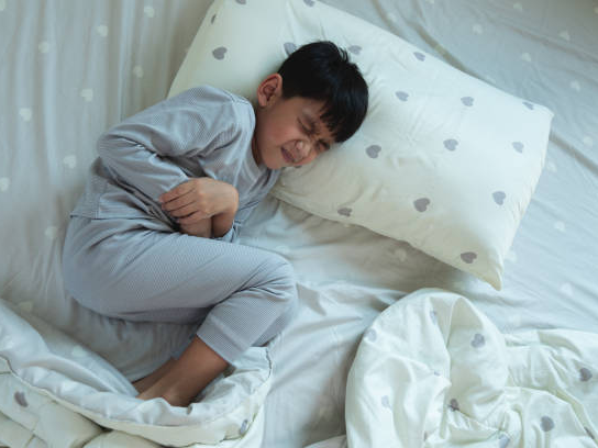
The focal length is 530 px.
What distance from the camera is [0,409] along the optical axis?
0.76 m

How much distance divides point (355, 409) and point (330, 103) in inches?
20.9

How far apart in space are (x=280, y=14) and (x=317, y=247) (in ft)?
1.58

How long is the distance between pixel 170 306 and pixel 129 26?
0.64 metres

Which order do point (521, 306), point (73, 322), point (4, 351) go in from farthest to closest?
point (521, 306)
point (73, 322)
point (4, 351)

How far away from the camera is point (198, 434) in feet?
2.40

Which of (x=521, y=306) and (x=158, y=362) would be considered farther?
(x=521, y=306)

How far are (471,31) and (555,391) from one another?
34.8 inches

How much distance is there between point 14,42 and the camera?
1078mm

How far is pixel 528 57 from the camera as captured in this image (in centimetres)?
136

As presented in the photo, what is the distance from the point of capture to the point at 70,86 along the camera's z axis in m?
1.08

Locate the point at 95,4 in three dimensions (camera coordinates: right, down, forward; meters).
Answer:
(-0.44, -0.48, 1.14)

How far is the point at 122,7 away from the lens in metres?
1.14

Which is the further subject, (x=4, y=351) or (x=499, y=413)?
(x=499, y=413)

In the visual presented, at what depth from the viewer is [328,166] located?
3.44 feet

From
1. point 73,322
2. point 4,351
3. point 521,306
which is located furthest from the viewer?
point 521,306

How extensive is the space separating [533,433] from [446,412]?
0.48 ft

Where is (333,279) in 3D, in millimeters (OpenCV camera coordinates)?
(69, 110, 1050)

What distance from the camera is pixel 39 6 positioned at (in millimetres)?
1117

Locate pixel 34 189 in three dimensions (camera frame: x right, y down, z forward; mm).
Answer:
(-493, -65, 983)

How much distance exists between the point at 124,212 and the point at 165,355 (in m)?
0.26

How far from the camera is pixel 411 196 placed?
1.02 m

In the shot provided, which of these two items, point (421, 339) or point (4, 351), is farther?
point (421, 339)
